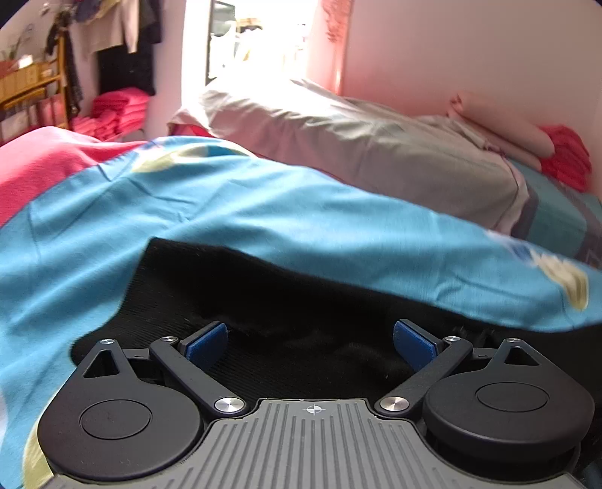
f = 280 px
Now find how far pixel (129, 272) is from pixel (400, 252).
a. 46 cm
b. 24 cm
b.

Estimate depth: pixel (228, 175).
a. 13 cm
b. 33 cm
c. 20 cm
b.

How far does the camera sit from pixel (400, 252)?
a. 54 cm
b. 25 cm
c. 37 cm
b.

